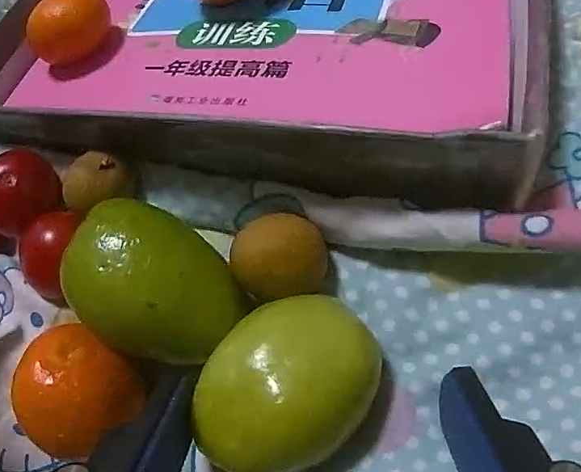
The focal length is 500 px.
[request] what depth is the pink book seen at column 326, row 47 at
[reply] About 6.7 inches from the camera.
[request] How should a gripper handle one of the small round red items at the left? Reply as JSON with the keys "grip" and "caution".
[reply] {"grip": "close the fingers gently around its sides", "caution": "avoid squeezing hard, as it may bruise or roll away"}
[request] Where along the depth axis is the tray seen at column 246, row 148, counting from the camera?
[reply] Its depth is about 5.1 inches.
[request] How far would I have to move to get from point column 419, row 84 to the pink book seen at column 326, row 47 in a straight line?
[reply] 1.5 inches or so.
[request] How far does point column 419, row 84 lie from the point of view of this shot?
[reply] It's 5.9 inches away.
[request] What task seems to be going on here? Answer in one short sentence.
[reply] A gripper seems to be picking up or sorting fruit on a patterned cloth.
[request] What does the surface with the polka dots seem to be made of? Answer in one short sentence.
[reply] It seems to be made of fabric.
